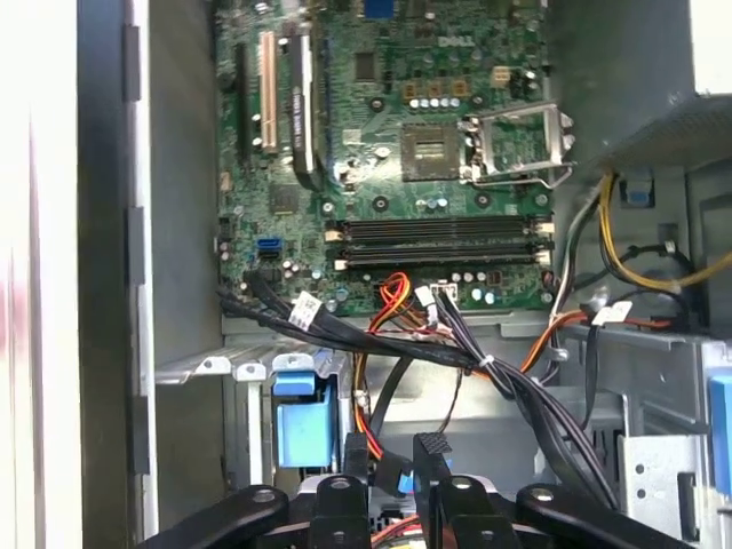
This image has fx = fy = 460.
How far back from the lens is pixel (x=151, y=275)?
About 18.6 centimeters.

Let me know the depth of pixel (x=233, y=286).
About 33.1 centimeters.

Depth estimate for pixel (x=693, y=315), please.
About 32.1 centimeters.

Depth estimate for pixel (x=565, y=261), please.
About 32.7 centimeters.

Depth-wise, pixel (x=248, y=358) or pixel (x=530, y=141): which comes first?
Pixel (x=248, y=358).

